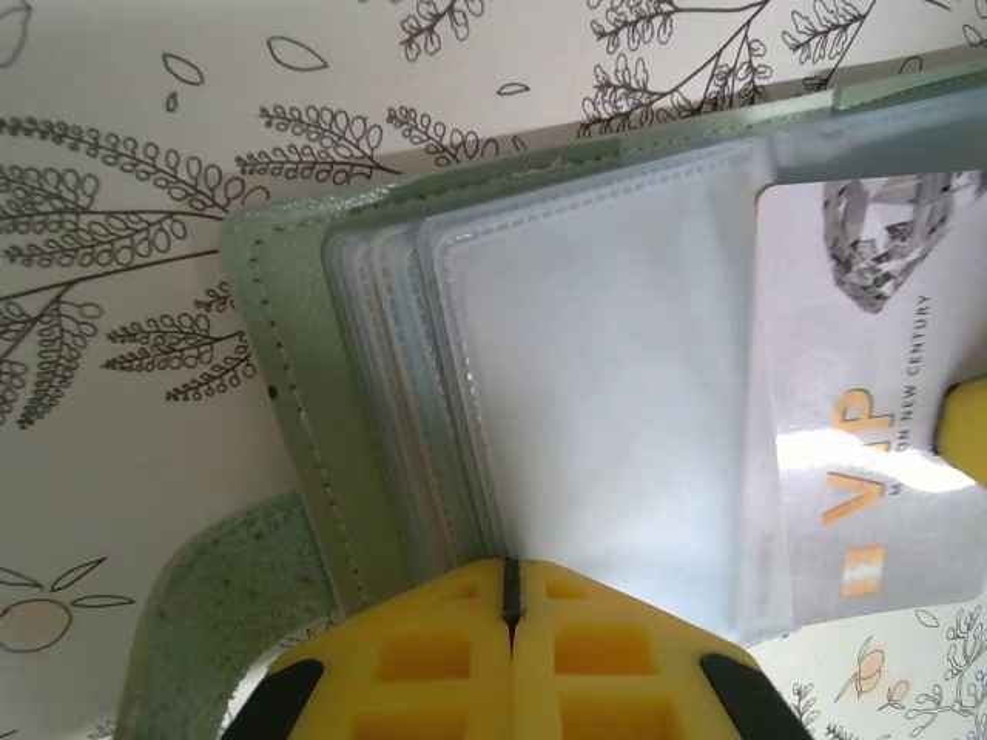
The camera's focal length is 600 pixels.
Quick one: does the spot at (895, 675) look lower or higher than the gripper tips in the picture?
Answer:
lower
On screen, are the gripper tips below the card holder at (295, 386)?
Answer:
yes
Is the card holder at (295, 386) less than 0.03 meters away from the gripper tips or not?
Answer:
no
